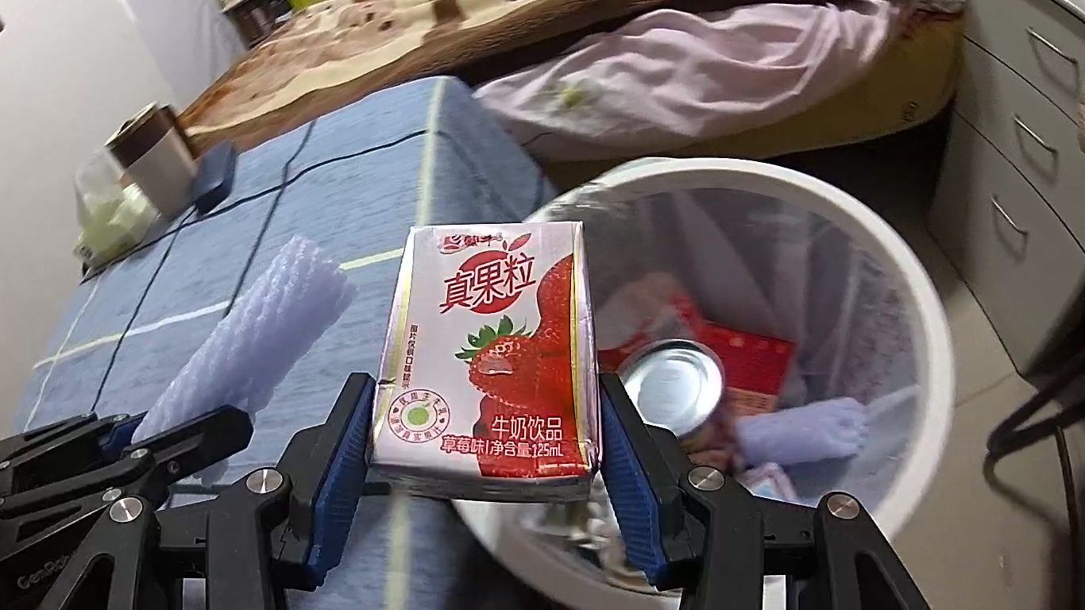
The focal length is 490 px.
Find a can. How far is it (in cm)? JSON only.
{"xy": [673, 382], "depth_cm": 19.6}
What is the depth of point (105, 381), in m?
0.342
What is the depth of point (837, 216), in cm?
20.3
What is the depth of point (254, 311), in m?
0.171
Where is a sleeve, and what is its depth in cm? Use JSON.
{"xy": [260, 342], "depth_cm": 16.9}
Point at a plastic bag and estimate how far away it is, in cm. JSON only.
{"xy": [109, 206], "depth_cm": 51.3}
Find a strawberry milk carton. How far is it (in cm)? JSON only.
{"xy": [490, 350], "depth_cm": 11.6}
